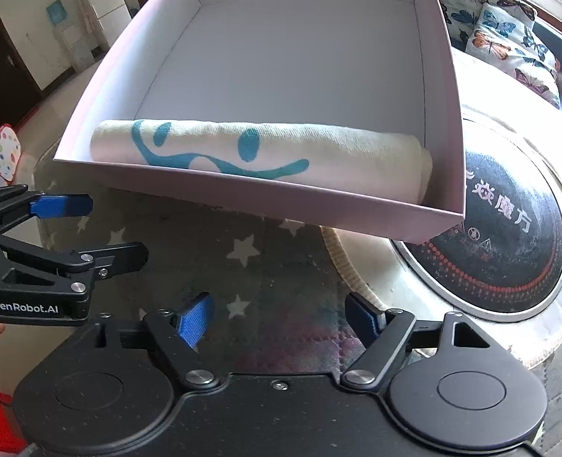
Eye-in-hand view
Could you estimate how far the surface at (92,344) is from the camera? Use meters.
The range from the camera to the surface at (92,344) is 0.066 m.
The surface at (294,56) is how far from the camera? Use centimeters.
Measured from the camera, the surface at (294,56) is 22.8 cm away.
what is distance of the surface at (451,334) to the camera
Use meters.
From where the picture was taken, the surface at (451,334) is about 0.070 m away.
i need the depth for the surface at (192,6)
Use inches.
Seen from the camera, the surface at (192,6) lies at a depth of 10.8 in.
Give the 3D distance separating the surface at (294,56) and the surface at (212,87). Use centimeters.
The actual distance between the surface at (294,56) and the surface at (212,87) is close to 8.7 cm.
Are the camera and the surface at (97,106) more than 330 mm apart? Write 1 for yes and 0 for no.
0
